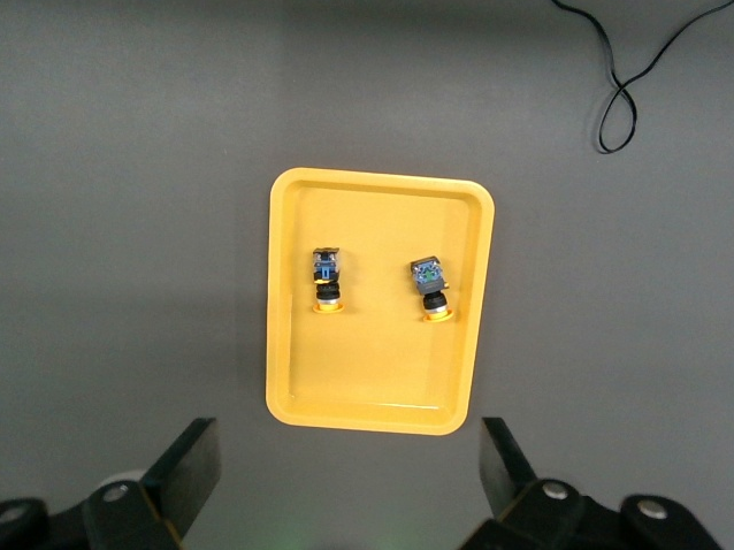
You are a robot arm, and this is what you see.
(1) Need depth of the surface at (136, 101) from the camera.
Solution: It's about 53.2cm away.
(2) More than 110cm between the camera and the surface at (92, 44)?
Solution: nope
(3) How long would a straight line from the surface at (282, 20) to the surface at (625, 343) be?
Solution: Around 58.6cm.
(4) how much behind the surface at (282, 20) is the surface at (299, 394)
Solution: by 10.1cm
(5) How far away from the viewer does the surface at (258, 338) sit?
Solution: Somewhere near 59.5cm.
